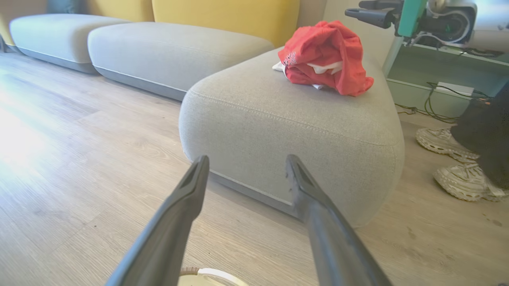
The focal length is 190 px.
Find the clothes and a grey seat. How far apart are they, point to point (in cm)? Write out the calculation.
Clothes: at (324, 56), depth ≈ 44.7 cm
Grey seat: at (278, 119), depth ≈ 44.5 cm
Gap in the image plane ≈ 18.2 cm
Depth gap = 44.7 − 44.5 = 0.2 cm
Straight-line distance = √(gap in the image plane² + depth gap²) = √(18.2² + 0.2²) = 18.2 cm
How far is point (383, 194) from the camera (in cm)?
41.4
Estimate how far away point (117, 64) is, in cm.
120.5
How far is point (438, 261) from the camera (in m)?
0.537
